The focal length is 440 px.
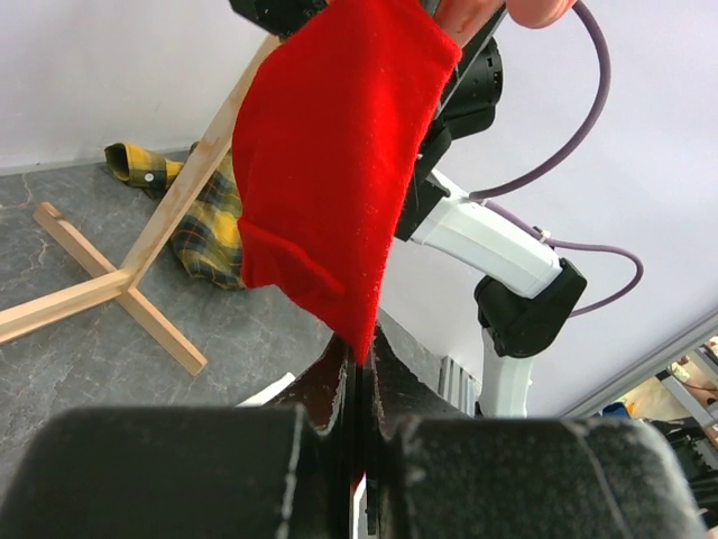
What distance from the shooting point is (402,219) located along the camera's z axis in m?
0.367

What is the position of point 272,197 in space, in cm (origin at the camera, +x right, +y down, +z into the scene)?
(-2.7, -2.1, 12.5)

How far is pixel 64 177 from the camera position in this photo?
597 millimetres

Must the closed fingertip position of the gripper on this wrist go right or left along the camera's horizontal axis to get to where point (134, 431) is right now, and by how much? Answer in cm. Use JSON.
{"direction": "left", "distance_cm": 1.6}

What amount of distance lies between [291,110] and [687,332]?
3.401ft

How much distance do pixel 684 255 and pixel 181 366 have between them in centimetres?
89.8

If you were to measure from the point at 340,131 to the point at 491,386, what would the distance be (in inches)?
21.27

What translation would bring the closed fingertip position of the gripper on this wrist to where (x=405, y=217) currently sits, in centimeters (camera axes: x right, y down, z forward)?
(3.5, -6.4, 21.8)

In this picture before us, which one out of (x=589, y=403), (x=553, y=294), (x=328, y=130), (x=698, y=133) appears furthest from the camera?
(x=589, y=403)

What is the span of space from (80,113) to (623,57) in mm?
857

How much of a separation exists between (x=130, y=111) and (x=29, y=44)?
0.214 metres

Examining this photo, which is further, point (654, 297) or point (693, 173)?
point (654, 297)

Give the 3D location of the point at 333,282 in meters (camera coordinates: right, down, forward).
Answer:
(-0.009, 0.003, 0.118)

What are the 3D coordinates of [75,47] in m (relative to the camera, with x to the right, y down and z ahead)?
(-0.349, -0.269, 0.523)

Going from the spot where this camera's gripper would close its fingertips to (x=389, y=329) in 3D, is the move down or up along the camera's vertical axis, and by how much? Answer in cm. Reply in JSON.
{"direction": "down", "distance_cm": 10.5}

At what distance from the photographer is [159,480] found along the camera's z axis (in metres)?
0.031

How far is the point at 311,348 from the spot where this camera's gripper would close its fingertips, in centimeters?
57.2

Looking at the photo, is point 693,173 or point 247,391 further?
point 693,173

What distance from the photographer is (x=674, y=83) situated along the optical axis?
28.97 inches

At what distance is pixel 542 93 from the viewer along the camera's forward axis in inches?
31.08

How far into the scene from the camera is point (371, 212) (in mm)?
112

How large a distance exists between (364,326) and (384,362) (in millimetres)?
13

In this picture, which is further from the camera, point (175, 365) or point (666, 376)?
point (666, 376)

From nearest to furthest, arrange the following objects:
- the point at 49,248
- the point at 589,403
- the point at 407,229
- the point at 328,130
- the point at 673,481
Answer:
1. the point at 673,481
2. the point at 328,130
3. the point at 407,229
4. the point at 49,248
5. the point at 589,403

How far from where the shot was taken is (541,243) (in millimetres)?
461

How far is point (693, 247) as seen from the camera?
0.823 metres

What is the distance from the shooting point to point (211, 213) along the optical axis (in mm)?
688
